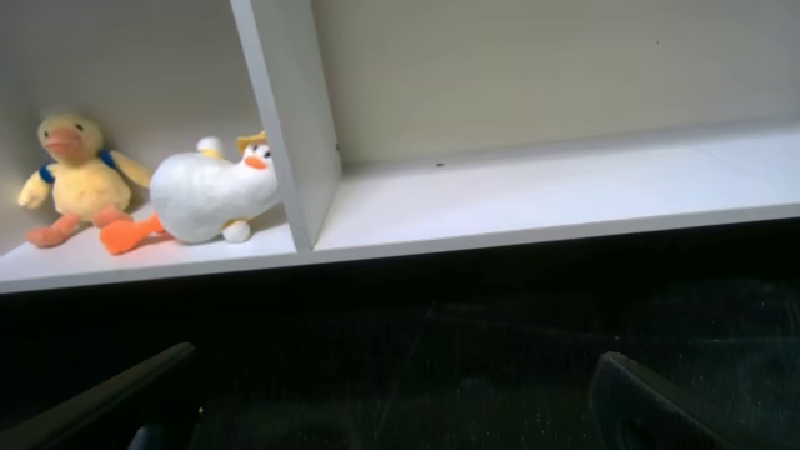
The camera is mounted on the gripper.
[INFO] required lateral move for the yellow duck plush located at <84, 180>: left
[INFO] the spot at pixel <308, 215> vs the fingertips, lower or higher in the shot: higher
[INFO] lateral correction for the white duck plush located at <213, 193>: left
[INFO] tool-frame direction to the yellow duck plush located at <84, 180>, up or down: down
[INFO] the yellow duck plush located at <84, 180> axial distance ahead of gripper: 292 mm
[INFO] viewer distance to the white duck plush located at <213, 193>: 328 mm
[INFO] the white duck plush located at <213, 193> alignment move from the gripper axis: 153 mm left, then 56 mm down
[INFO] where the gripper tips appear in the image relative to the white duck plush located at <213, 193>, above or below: below
